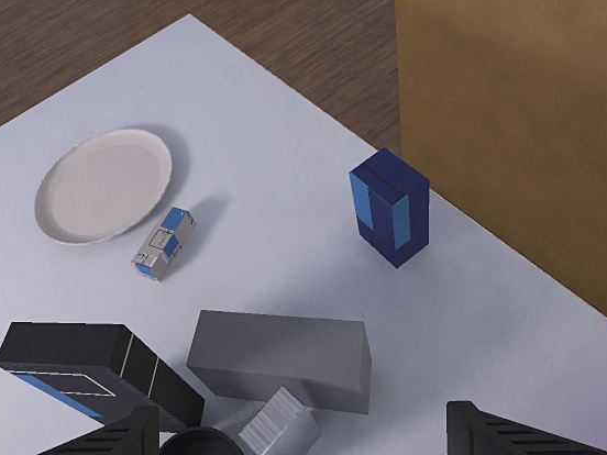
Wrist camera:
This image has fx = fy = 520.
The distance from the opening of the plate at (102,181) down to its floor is 0.7 cm.
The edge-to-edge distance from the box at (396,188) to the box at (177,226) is 13.4 cm.
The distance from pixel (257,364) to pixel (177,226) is 15.2 cm.
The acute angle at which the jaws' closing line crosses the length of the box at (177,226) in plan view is 63 deg.
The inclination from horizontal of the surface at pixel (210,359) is 0 deg.
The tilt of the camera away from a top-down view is 35 deg.
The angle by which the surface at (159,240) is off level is 0 deg.
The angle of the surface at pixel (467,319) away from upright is 90 deg.
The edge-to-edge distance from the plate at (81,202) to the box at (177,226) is 2.1 cm.
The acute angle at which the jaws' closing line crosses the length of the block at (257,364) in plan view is 11 deg.
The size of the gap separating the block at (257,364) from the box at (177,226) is 7.9 cm.
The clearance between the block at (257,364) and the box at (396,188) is 6.6 cm.
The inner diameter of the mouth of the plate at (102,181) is 13.1 cm.
